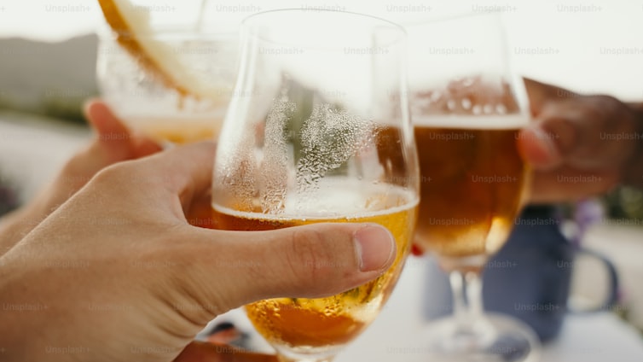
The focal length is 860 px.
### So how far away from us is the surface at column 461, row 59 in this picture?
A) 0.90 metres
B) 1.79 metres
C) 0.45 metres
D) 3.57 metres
C)

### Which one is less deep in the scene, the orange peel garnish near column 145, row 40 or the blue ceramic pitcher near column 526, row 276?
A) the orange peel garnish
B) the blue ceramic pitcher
A)

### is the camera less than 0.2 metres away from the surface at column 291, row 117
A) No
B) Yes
A)

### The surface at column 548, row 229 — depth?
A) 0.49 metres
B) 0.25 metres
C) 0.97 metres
A)

